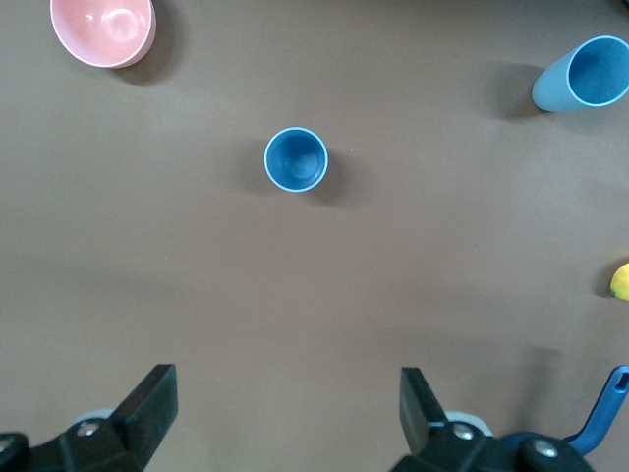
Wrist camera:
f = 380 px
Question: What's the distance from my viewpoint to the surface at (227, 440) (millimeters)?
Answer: 658 millimeters

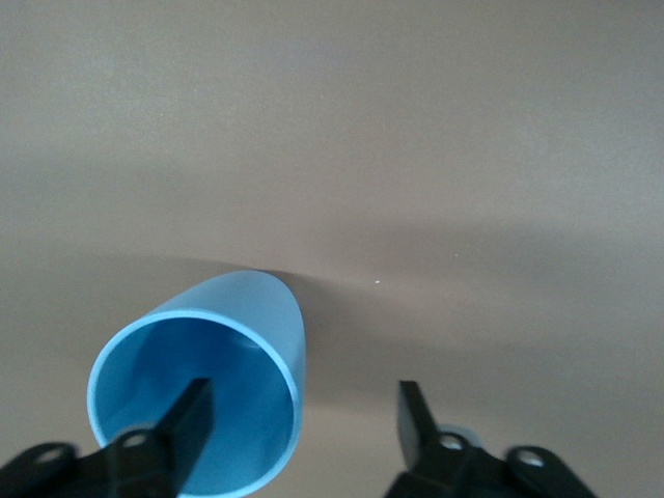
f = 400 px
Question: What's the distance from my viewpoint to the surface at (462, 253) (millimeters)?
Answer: 237 millimeters

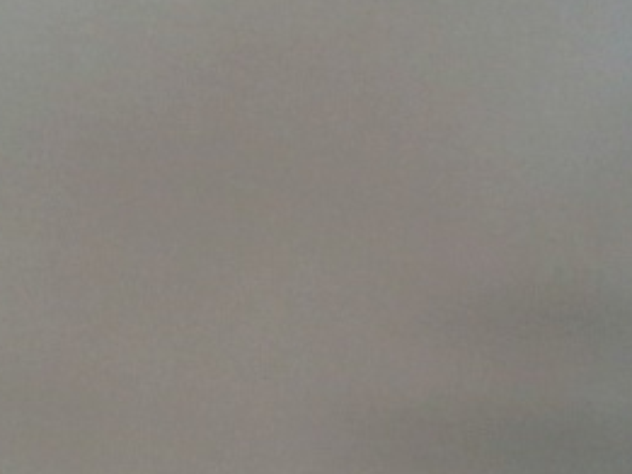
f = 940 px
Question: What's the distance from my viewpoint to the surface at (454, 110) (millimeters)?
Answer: 598 millimeters

